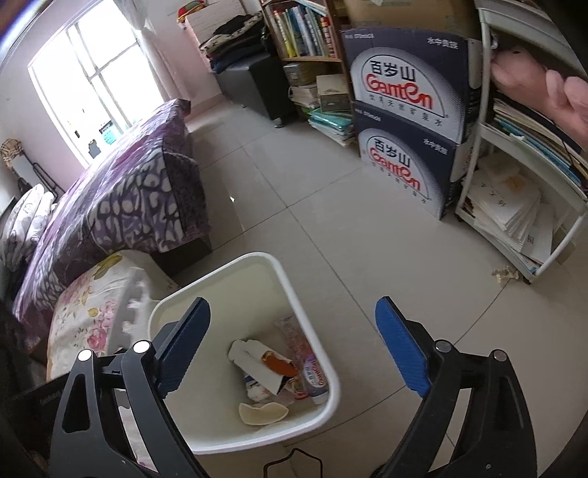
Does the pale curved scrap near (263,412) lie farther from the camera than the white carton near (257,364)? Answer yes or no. no
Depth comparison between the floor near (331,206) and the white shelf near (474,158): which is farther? the floor
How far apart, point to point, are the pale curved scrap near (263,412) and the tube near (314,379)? 10.9 centimeters
